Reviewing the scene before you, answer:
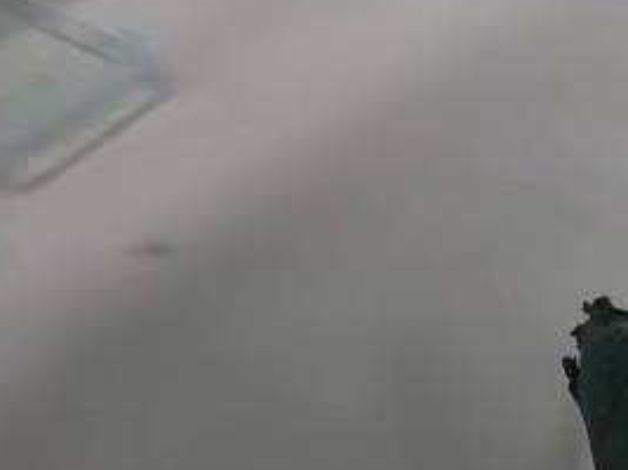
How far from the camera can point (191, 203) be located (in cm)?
22.5

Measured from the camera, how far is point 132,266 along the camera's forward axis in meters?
0.209

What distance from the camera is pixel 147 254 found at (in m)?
0.212

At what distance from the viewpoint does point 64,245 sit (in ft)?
0.704

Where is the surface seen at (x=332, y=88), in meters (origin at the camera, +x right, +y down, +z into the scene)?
(0.004, -0.040, 0.257)

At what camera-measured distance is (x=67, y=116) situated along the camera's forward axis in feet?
0.824

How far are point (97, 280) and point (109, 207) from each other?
2.5cm

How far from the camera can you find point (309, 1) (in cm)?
29.0

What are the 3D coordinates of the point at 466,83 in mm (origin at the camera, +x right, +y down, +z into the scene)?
(40, -40, 257)

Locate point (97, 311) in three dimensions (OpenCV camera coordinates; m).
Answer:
(-0.047, 0.017, 0.198)

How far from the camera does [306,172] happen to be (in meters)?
0.232

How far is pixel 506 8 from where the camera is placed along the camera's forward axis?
0.285m

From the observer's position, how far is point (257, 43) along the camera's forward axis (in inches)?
10.76
